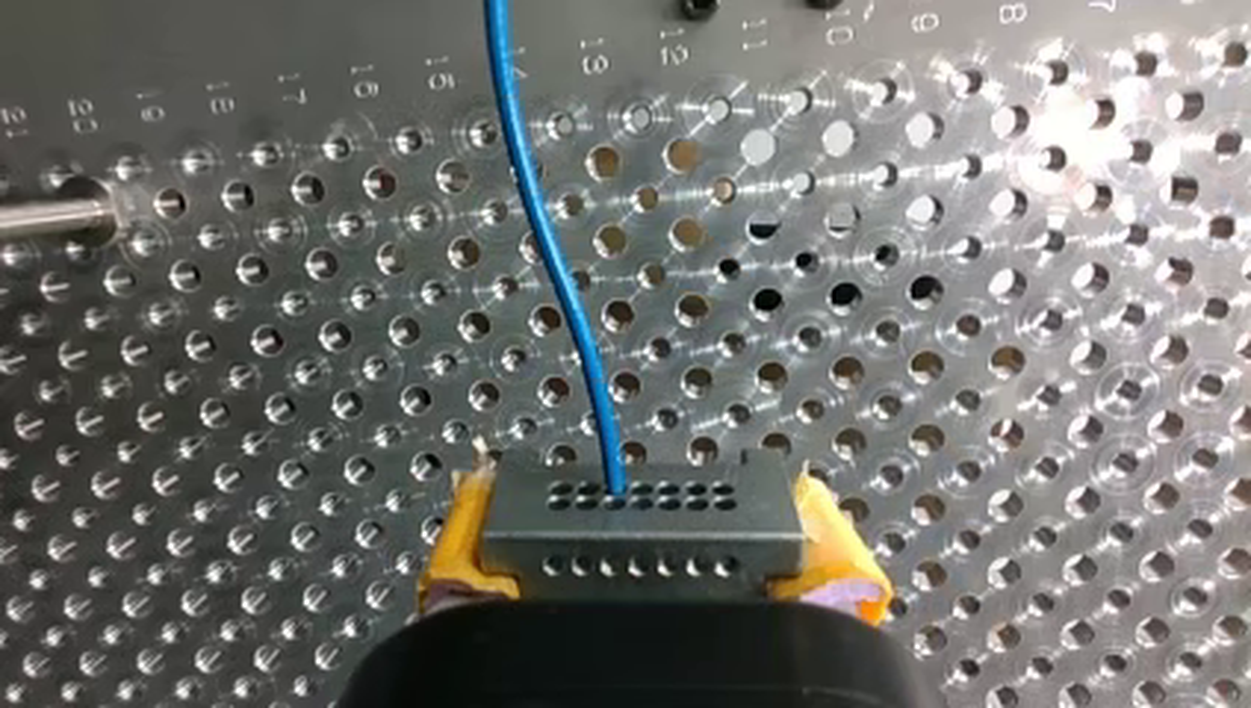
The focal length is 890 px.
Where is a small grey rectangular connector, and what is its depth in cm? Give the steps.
Location: (697, 538)
Endpoints: (484, 529), (800, 525)
Apparent span = √((800 − 484)² + (529 − 525)²) = 316 px
True span ≈ 3.9 cm
Depth = focal length × true span / apparent span = 890 × 3.9 / 316 = 11.0 cm
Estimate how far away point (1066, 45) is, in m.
0.211
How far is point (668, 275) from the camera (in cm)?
23.5
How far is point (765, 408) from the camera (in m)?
0.242
